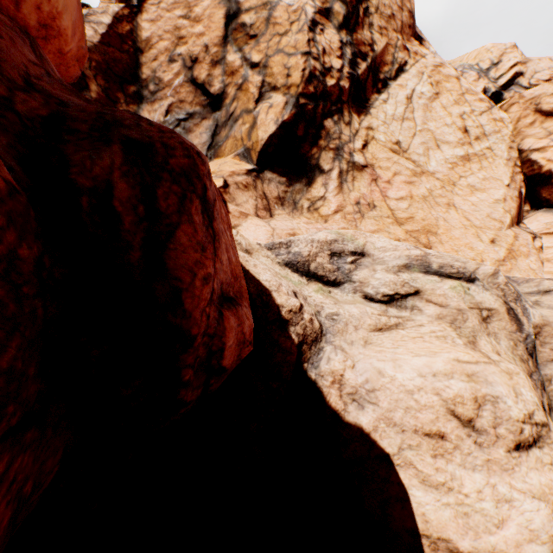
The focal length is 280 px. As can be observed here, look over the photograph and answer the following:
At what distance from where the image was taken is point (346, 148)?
1377cm

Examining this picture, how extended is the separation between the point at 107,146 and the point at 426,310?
6.04 metres

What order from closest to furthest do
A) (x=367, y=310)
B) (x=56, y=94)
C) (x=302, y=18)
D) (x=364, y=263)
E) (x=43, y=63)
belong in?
(x=56, y=94) < (x=43, y=63) < (x=367, y=310) < (x=364, y=263) < (x=302, y=18)

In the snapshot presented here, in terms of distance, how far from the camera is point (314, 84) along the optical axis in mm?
12906

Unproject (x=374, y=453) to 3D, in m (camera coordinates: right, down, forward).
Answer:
(1.64, 2.95, 4.61)

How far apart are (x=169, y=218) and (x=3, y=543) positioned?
7.32ft

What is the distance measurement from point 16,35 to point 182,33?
54.2ft

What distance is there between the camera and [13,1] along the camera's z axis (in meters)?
5.02

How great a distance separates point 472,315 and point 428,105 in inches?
631

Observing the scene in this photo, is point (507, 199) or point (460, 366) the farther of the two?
point (507, 199)

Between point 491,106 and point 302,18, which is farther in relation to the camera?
point 491,106

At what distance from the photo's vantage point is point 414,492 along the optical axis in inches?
165

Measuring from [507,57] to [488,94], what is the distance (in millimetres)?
3524

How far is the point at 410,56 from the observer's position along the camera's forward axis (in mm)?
16891

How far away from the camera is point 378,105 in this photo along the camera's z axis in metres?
15.5

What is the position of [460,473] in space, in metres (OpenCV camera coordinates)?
(2.67, 2.86, 4.02)

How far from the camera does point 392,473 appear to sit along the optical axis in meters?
4.41

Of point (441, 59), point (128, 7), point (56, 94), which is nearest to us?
point (56, 94)

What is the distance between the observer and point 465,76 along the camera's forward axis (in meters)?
19.7

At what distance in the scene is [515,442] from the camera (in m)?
3.91

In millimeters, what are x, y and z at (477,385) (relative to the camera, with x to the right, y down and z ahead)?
(3082, 1677, 4242)

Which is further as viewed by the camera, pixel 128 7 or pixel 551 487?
pixel 128 7

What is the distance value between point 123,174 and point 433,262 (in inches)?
250
